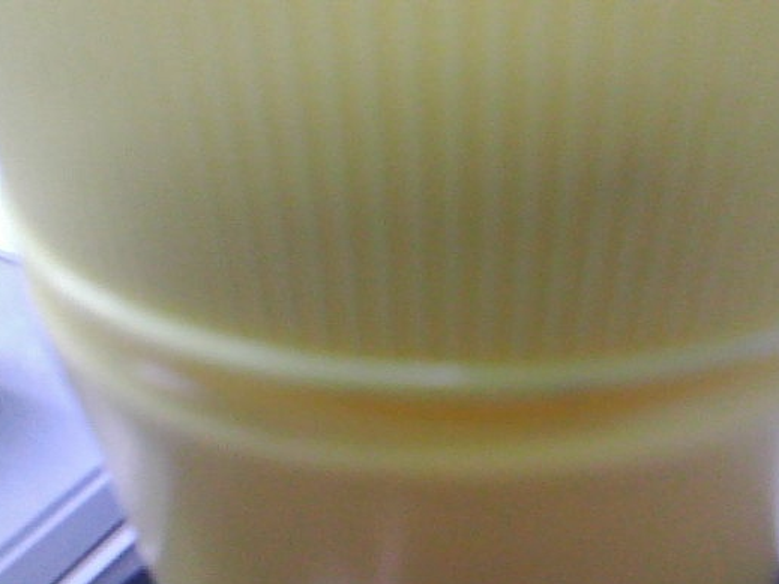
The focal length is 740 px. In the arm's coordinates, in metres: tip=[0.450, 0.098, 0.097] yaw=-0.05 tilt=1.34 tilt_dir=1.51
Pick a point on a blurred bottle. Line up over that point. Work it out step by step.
Blurred bottle: pixel (446, 362)
Going straight down, the gripper lands at: (460, 545)
Offset right in the picture ≈ -0.002 m
Offset up in the picture ≈ 0.022 m
Picture right, in the arm's axes = (cos(yaw), sin(yaw)) = (cos(-0.05), sin(-0.05)) = (0.999, -0.050)
Picture up, in the arm's axes = (-sin(yaw), cos(yaw)) = (0.050, 0.999)
Move = offset right × picture right + offset up × picture up = -0.002 × (0.999, -0.050) + 0.022 × (0.050, 0.999) = (-0.001, 0.022) m
Goal = tip + move = (0.450, 0.098) + (-0.001, 0.022) = (0.449, 0.120) m
Length of the move = √((-0.001)² + 0.022²) = 0.022 m
Lined up before the move (within 0.02 m)? 0.022 ≥ 0.02, so no
